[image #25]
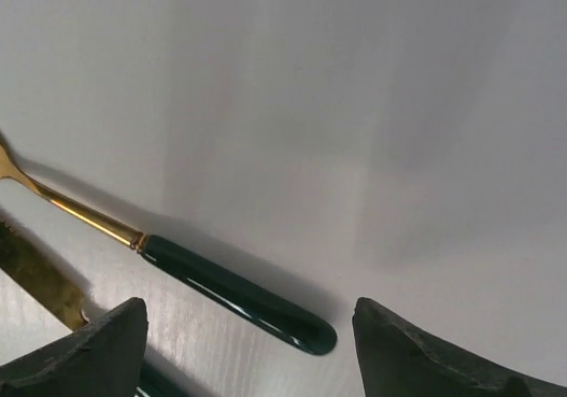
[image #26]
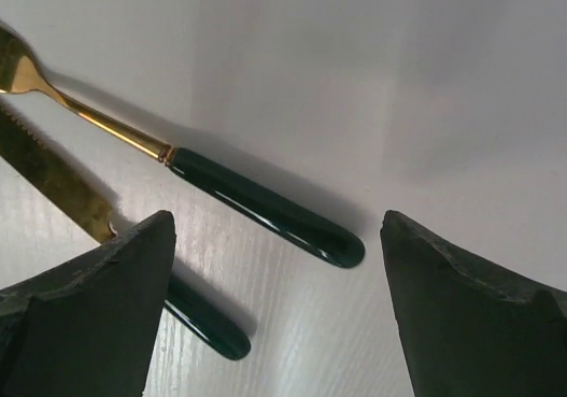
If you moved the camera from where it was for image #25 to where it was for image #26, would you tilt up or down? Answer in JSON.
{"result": "down"}
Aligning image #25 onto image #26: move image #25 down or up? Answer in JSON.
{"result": "up"}
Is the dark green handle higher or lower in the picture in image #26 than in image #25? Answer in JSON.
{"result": "higher"}
